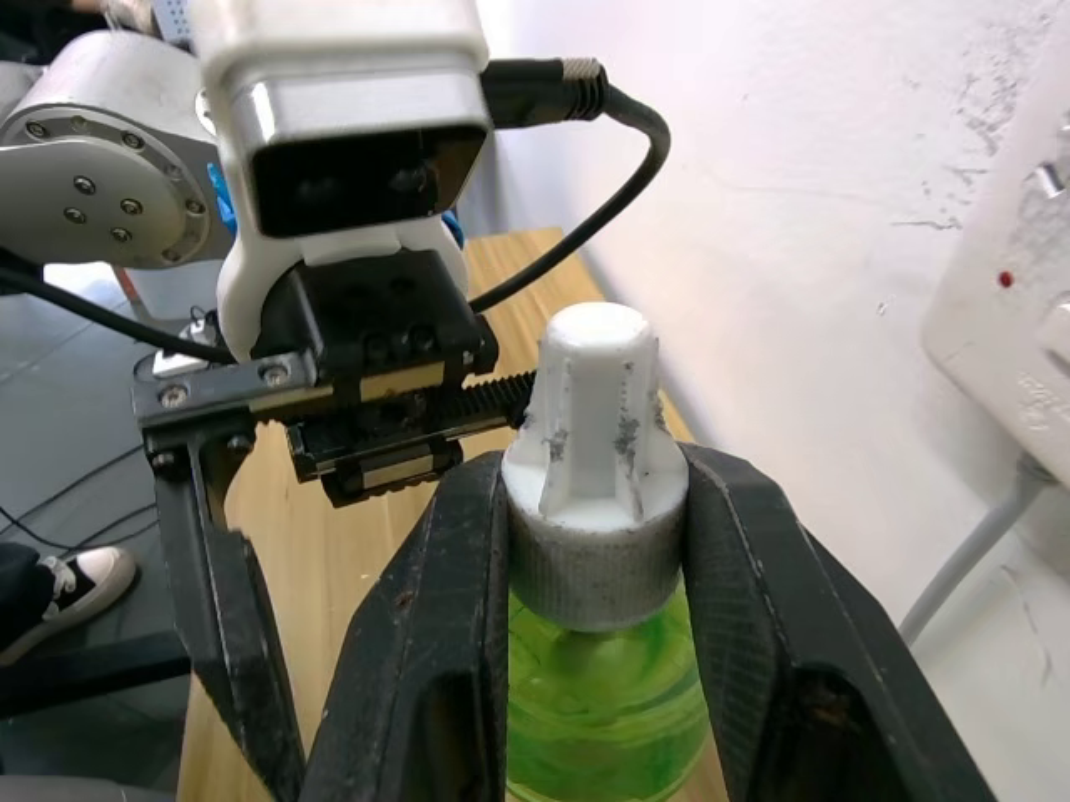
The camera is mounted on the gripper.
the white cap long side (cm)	4
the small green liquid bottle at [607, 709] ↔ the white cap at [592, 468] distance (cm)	4
